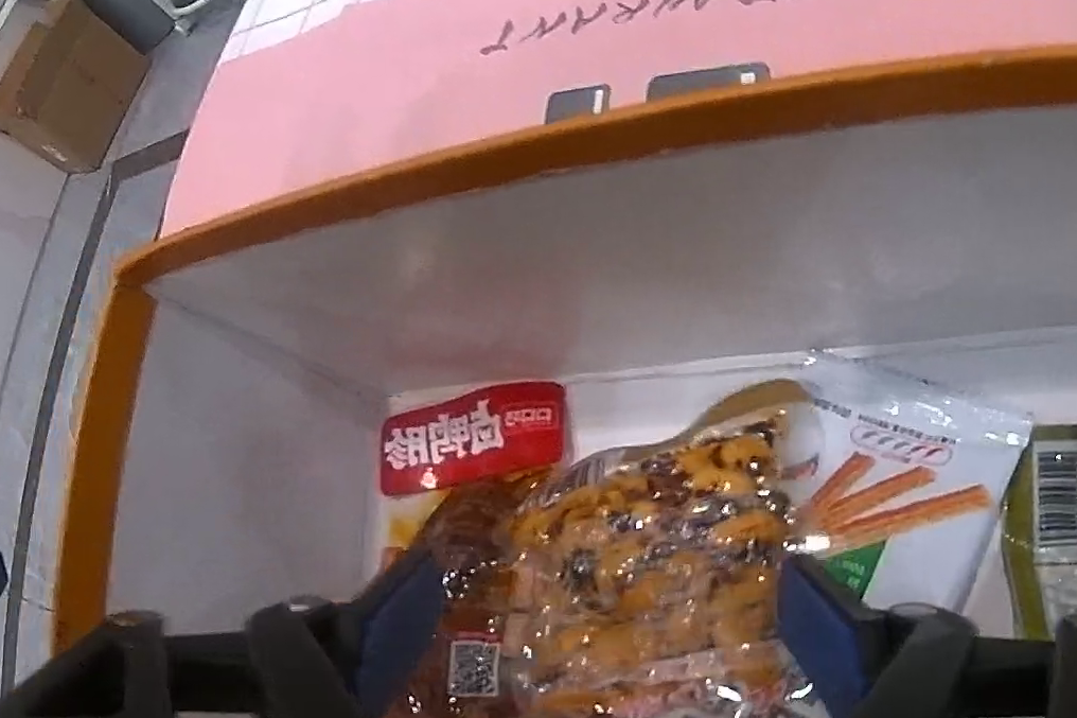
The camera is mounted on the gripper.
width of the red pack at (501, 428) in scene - 0.03 meters
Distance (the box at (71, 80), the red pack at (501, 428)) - 1.43 meters
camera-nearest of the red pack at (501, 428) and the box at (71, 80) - The red pack
